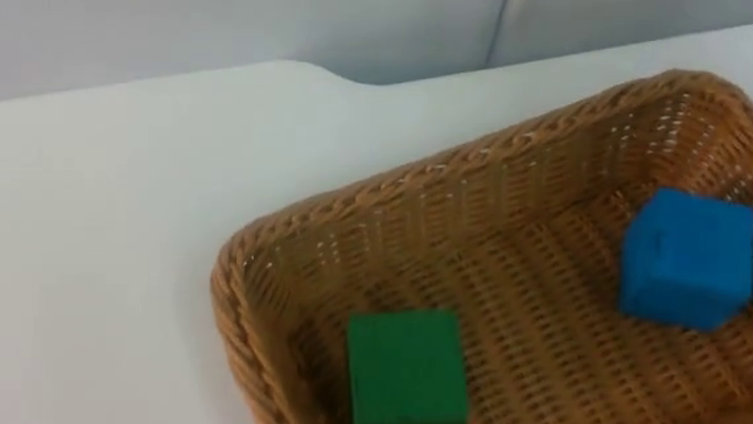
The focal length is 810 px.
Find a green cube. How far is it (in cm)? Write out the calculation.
Pixel: (406, 363)
Edges: (350, 381), (464, 373)
Span in the image = sqrt((464 - 350)^2 + (381 - 373)^2) = 114 px
Physical span: about 4.9 cm
Distance = focal length * physical span / span in the image = 810 * 4.9 / 114 = 34.8 cm
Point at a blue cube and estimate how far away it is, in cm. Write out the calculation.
Pixel: (688, 248)
Edges: (624, 247), (752, 272)
Span in the image = sqrt((752 - 624)^2 + (272 - 247)^2) = 130 px
Physical span: about 6.6 cm
Distance = focal length * physical span / span in the image = 810 * 6.6 / 130 = 41.1 cm
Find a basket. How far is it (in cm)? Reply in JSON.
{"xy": [626, 420], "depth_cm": 40.4}
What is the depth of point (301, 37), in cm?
46.9
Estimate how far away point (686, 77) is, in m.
0.427
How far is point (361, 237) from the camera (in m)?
0.395
